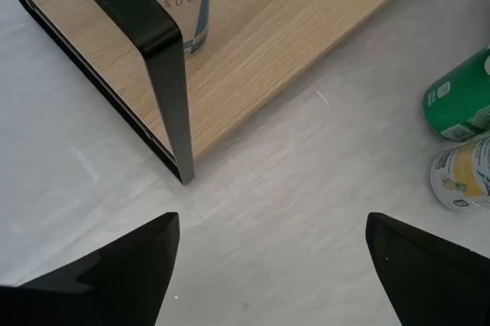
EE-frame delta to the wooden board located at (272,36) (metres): 0.012 right, 0.073 up, 0.150 forward
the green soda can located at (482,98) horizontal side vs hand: right
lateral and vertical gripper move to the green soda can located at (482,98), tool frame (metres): 0.168 right, 0.030 up
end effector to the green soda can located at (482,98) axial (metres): 0.133
